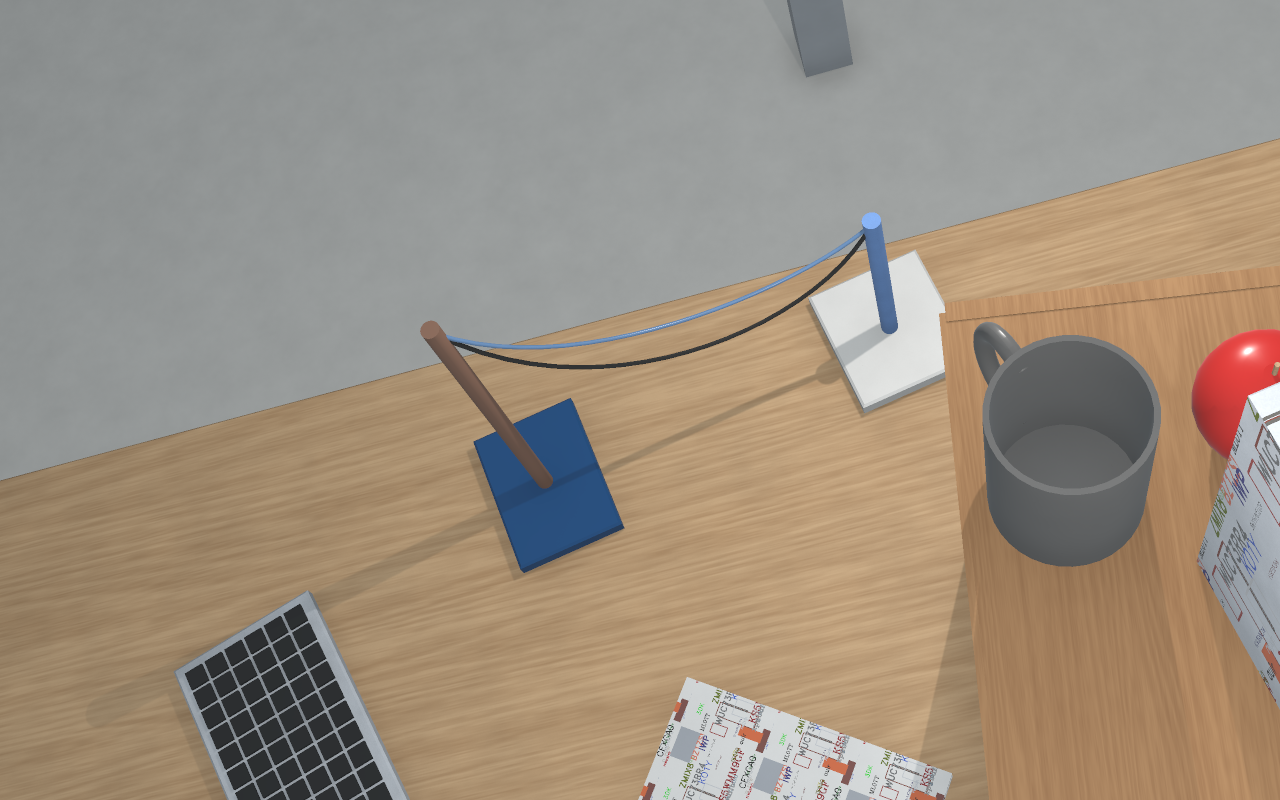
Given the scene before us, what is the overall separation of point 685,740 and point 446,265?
108.8cm

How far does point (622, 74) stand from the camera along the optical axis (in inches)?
89.24

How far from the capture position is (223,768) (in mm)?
1324

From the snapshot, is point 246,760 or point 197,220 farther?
point 197,220

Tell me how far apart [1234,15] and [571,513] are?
1.26 meters

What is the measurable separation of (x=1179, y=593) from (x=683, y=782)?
1.754ft

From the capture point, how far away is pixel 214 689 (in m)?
1.35

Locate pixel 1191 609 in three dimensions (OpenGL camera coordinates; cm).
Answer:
(26.8, -10.2, -79.8)

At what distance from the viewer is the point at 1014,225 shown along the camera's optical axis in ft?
4.52

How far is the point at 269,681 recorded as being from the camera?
4.401ft

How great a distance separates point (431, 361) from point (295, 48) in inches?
22.79

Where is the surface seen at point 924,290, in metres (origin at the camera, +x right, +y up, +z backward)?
(0.235, 0.090, -1.356)

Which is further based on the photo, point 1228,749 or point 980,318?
point 980,318

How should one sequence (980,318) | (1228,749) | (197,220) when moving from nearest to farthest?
(1228,749), (980,318), (197,220)

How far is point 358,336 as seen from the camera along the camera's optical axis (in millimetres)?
2192

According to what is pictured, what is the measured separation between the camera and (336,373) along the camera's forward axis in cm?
217.6

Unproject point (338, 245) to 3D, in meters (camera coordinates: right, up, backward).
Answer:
(-0.414, 0.212, -2.256)

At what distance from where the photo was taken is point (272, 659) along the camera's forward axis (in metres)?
1.35

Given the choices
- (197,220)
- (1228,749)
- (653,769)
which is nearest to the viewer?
(1228,749)

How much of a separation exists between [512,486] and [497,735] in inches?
8.05

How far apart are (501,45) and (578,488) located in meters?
1.14

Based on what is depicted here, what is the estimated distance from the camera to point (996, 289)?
1.36 meters

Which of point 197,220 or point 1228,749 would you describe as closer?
point 1228,749
